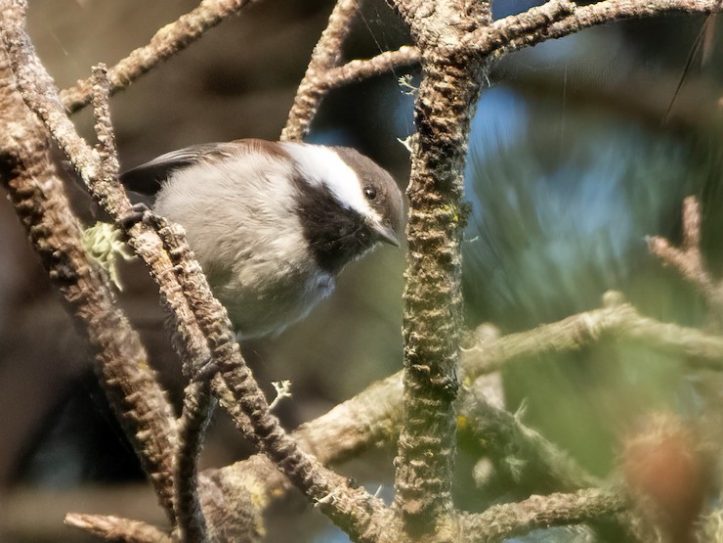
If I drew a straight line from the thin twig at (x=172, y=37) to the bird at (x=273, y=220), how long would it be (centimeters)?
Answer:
About 11.1 cm
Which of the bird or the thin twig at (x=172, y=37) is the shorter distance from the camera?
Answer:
The thin twig
